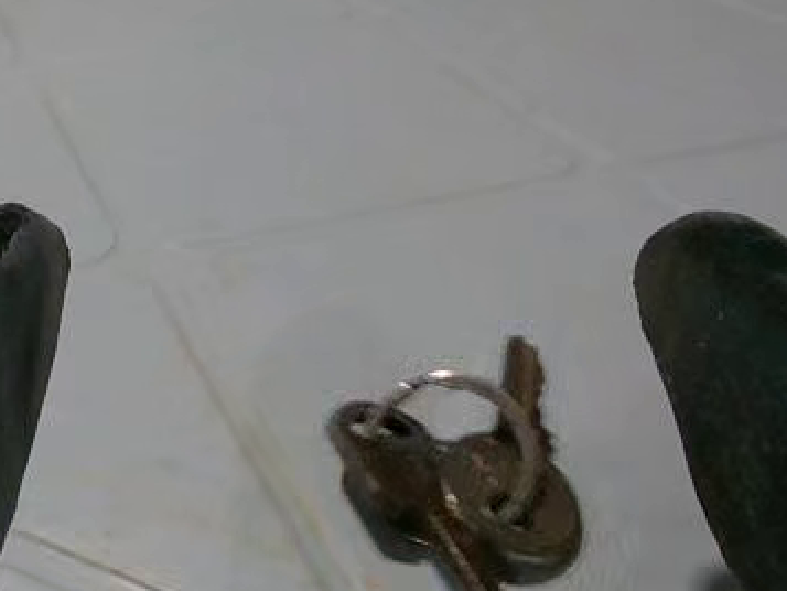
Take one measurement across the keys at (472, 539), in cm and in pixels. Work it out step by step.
True size ≈ 2.8 cm
Edge pixels: (396, 559), (579, 512)
Size in the image = √((579 - 396)² + (559 - 512)²) = 189 px
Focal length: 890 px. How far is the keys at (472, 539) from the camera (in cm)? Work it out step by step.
Distance = focal length × true size / size in the image = 890 × 2.8 / 189 = 13.2 cm
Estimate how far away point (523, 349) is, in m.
0.16
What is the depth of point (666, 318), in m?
0.09
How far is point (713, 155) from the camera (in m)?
0.22
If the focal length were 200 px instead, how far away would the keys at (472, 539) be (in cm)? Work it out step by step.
Distance = focal length × true size / size in the image = 200 × 2.8 / 189 = 3.0 cm
